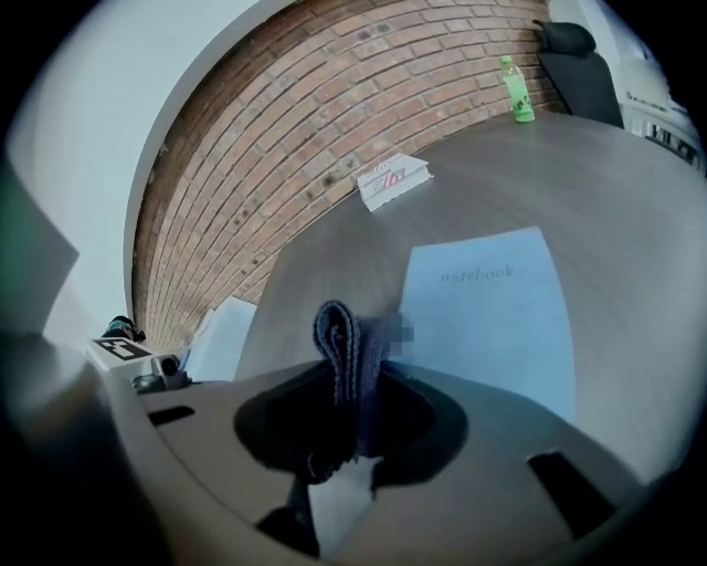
(1) What's the depth of the notebook seen at [498, 314] in this frame?
Solution: Approx. 109mm.
(2) What's the depth to the folded cloth seen at [335, 328]?
Solution: Approx. 98mm.
(3) Which is farther out, the surface at [232, 221] or the surface at [246, 252]?
Solution: The surface at [246, 252].
(4) How far from the camera would you say the surface at [495, 333] is?
Solution: Approx. 103mm.
(5) What is the depth value of the surface at [492, 212]?
Solution: Approx. 176mm.
(6) Compare the depth of the surface at [380, 132] and the surface at [495, 207]; which is closer to the camera?
Solution: The surface at [495, 207].
